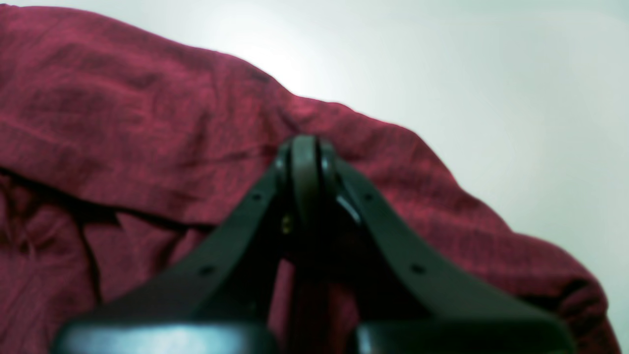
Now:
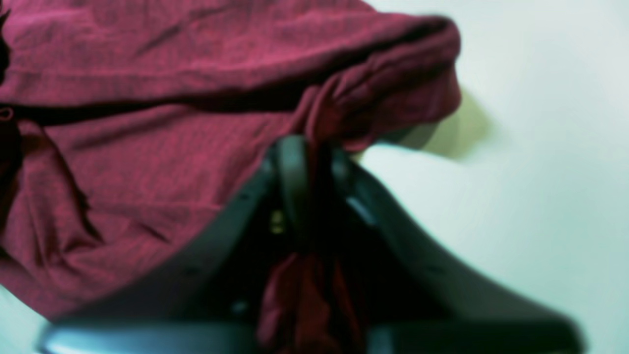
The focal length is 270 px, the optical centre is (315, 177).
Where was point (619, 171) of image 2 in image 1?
out of view
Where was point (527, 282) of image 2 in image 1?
out of view
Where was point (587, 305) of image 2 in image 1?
out of view
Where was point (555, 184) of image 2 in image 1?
out of view
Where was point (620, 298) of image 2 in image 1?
out of view
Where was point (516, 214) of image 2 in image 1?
out of view
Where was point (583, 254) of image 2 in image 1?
out of view
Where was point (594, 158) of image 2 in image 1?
out of view
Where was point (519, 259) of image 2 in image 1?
out of view
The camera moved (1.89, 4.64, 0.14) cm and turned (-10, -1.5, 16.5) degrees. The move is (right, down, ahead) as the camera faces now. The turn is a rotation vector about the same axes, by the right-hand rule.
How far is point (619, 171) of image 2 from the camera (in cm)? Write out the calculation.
Same point in image 1: out of view, so can't triangulate
Depth ≈ 9.2 cm
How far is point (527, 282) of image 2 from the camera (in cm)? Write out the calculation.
Same point in image 1: out of view, so can't triangulate
Depth ≈ 9.6 cm
